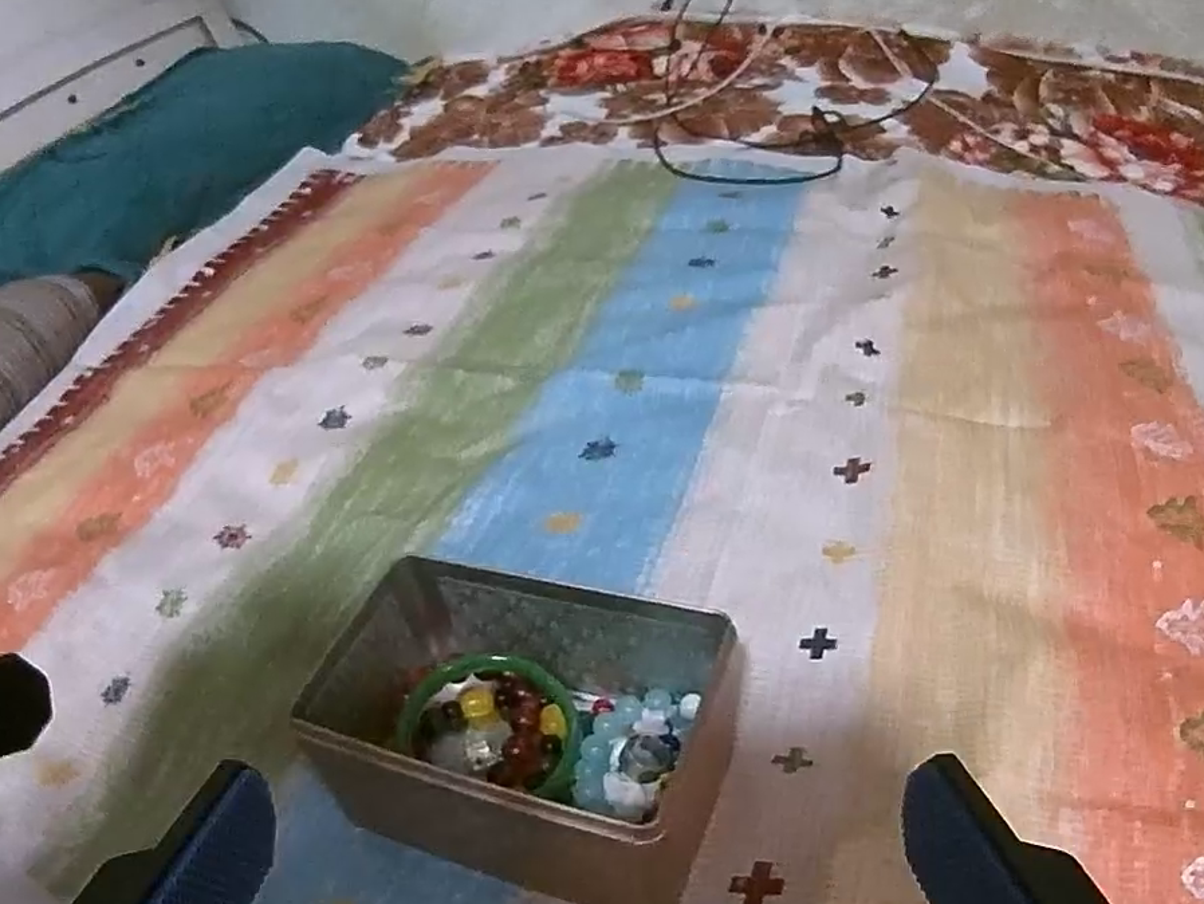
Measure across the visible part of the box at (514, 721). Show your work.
True size ~ 11.0 cm
Endpoints: (471, 867), (556, 583)
Size in pixels = sqrt((556 - 471)**2 + (867 - 583)**2) = 296 px
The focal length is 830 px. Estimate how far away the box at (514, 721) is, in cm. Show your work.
Distance = focal length * true size / size in pixels = 830 * 11.0 / 296 = 30.8 cm
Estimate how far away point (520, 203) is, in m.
0.733
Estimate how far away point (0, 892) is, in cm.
28.1
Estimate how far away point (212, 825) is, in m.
0.090
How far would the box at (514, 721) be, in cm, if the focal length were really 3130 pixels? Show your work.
Distance = focal length * true size / size in pixels = 3130 * 11.0 / 296 = 116.3 cm
